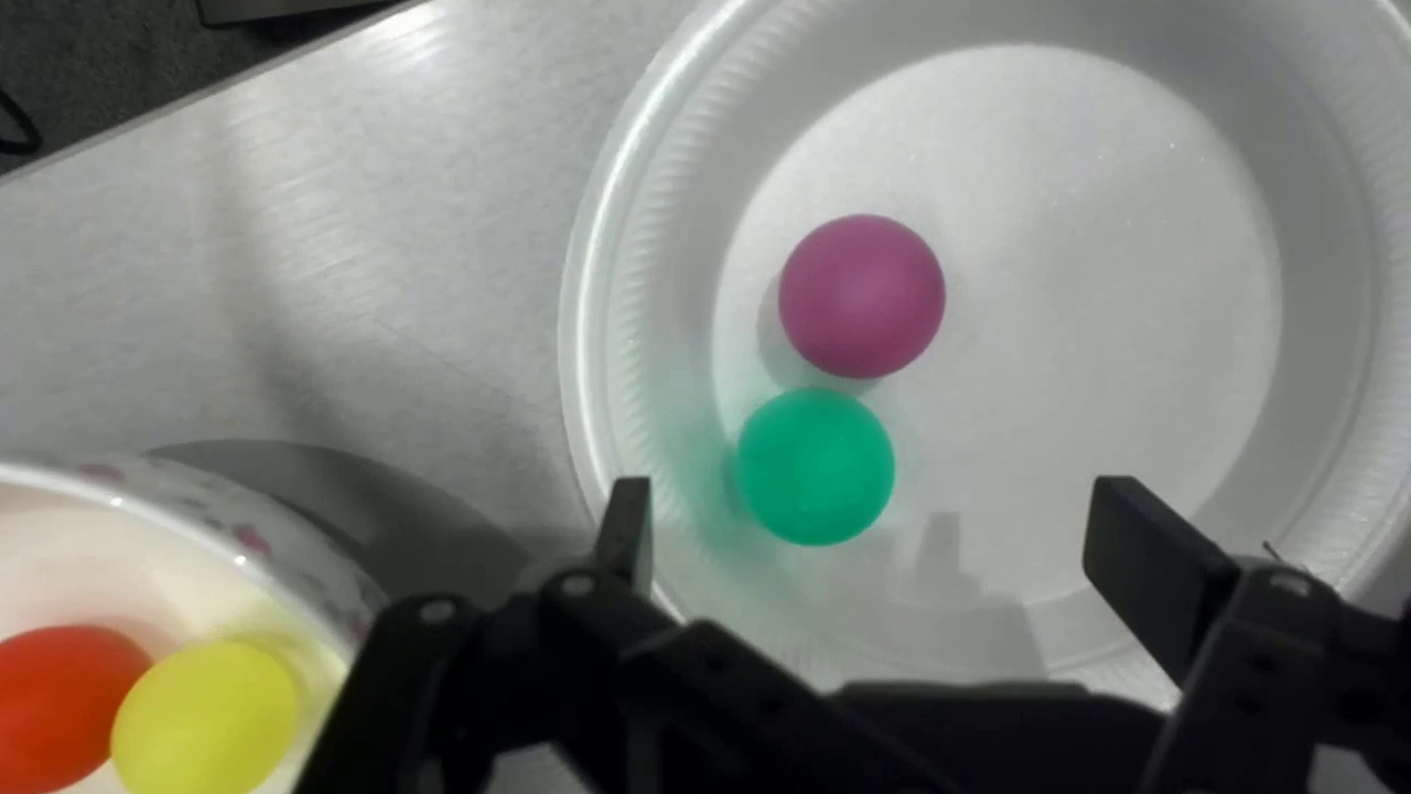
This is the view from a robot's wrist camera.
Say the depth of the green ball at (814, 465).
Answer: 7.9 in.
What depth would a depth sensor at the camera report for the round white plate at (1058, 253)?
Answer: 8.6 in.
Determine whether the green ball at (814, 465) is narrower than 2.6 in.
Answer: Yes.
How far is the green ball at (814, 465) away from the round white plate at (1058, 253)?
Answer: 3.6 in.
